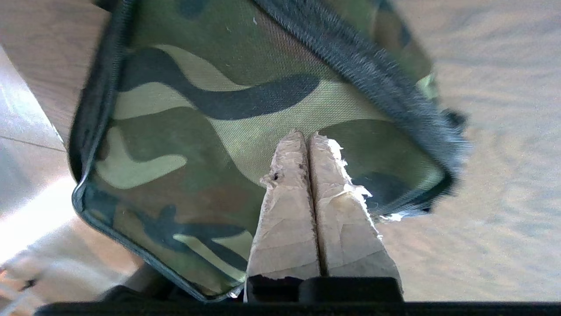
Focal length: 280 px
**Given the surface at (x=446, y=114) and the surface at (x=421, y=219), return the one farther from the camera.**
the surface at (x=421, y=219)

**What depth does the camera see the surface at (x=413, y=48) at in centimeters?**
25.0 cm

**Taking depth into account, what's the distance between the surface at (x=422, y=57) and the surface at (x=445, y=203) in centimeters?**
17.3 cm

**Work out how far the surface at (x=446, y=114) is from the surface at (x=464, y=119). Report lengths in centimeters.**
1.7 cm

